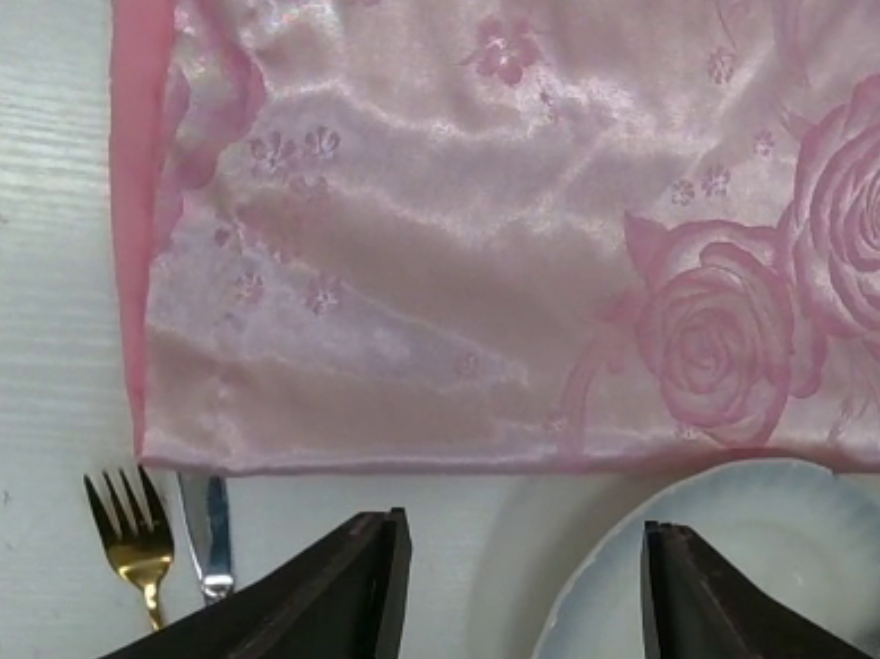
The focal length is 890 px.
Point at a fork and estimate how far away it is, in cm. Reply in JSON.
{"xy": [139, 542], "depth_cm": 33.1}
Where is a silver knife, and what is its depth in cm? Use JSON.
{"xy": [204, 492], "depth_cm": 33.8}
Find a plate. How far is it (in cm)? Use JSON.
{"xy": [797, 531], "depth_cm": 42.5}
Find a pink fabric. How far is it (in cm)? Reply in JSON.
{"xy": [501, 175], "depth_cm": 34.4}
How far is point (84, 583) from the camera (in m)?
0.331
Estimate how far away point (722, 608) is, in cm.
10.2
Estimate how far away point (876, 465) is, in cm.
44.9
